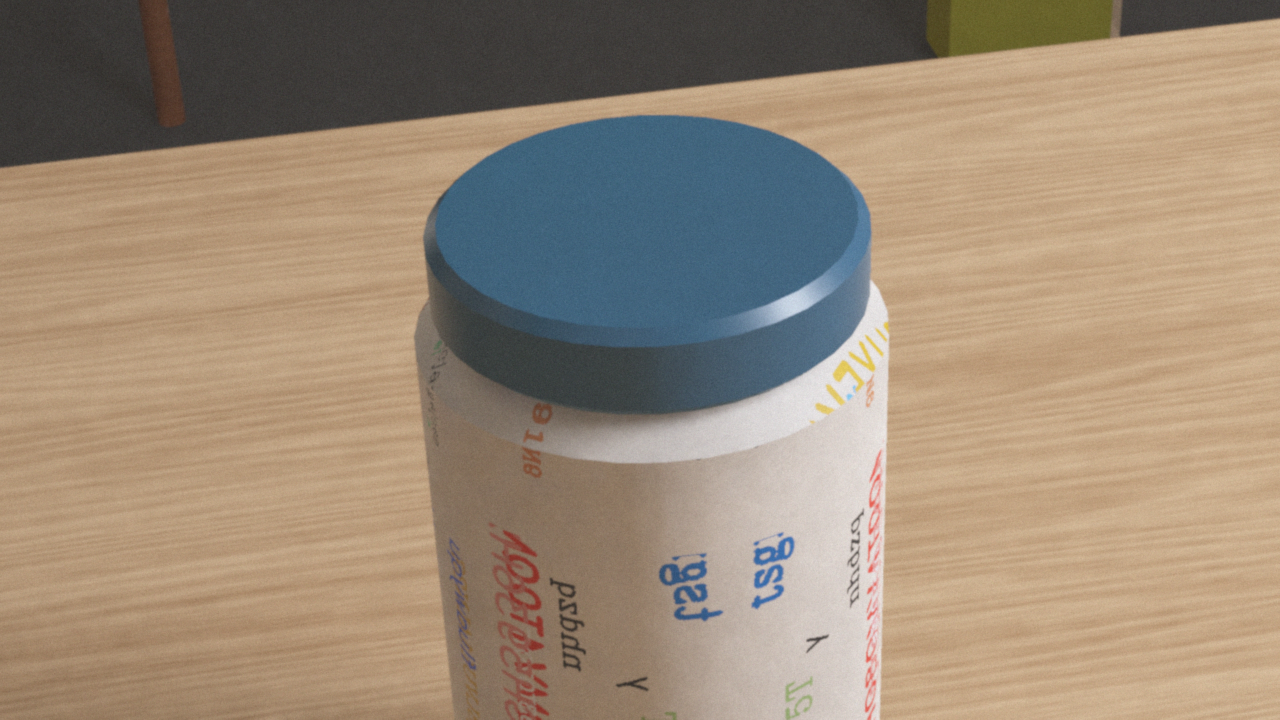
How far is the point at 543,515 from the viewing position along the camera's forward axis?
0.354m

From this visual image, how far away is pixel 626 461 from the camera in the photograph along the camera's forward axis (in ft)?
1.128

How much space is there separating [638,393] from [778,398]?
0.073 ft

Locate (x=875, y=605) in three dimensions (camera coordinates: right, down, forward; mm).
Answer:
(38, 40, 390)

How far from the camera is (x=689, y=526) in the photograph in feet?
1.150

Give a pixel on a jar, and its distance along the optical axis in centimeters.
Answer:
(656, 427), 34.5 centimeters

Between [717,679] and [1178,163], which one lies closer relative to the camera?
[717,679]

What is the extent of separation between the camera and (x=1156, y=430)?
0.555 metres

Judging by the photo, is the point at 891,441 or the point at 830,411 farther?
the point at 891,441

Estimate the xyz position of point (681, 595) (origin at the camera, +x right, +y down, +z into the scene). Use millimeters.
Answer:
(6, 35, 357)

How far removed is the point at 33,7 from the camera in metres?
2.713

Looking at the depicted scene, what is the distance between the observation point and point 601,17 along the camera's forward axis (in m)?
2.636

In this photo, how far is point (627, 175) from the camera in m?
0.374

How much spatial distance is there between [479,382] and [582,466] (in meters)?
0.022

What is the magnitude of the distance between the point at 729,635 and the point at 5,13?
98.01 inches

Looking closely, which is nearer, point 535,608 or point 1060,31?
point 535,608

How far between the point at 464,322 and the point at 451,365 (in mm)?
13

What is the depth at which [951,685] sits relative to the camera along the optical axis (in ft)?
1.588
